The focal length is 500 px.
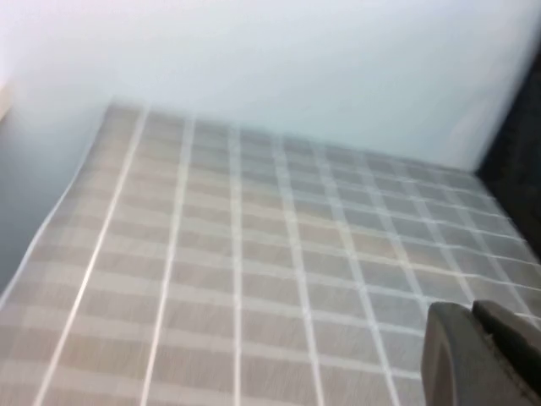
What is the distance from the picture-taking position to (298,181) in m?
0.549

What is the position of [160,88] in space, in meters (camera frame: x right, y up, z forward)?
(-0.135, 0.141, 0.616)

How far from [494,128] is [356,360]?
15.59 inches

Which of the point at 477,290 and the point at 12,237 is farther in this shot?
the point at 12,237

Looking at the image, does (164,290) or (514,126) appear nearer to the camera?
(164,290)

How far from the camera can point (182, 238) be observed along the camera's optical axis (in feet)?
1.349

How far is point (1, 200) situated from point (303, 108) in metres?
0.428

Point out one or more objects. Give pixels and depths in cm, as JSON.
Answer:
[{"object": "table", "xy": [254, 280], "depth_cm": 39.6}]

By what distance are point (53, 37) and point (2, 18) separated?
0.055 m

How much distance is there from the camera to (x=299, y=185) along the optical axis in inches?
21.38

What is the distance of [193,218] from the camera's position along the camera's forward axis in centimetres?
43.8

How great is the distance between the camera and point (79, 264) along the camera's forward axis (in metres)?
0.351

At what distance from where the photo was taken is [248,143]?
589 mm

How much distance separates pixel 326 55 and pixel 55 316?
414 millimetres

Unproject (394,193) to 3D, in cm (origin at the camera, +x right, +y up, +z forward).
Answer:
(14.3, 1.4, 59.1)

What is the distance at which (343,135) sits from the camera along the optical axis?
65.2 centimetres

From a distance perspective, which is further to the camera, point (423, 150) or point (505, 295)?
point (423, 150)

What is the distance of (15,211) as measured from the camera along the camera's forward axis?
2.323 ft
